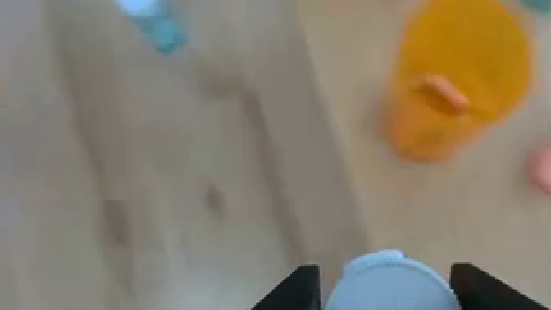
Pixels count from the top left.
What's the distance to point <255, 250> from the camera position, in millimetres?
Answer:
The depth is 358 mm.
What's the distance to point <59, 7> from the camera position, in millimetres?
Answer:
The depth is 408 mm.
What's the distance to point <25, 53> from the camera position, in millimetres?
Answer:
The depth is 402 mm.
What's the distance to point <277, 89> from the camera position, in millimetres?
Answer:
The depth is 383 mm.
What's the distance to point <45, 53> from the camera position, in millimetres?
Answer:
The depth is 401 mm.
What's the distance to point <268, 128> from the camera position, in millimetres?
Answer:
The depth is 377 mm.
